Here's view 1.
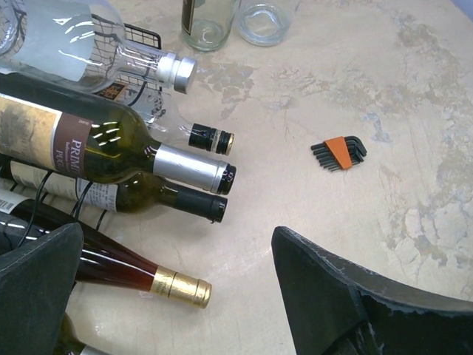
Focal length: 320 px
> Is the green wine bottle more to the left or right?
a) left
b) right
a
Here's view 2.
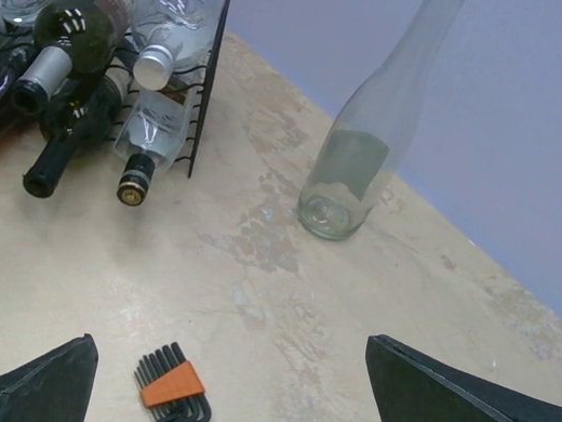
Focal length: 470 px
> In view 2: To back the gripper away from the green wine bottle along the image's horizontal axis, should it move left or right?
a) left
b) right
b
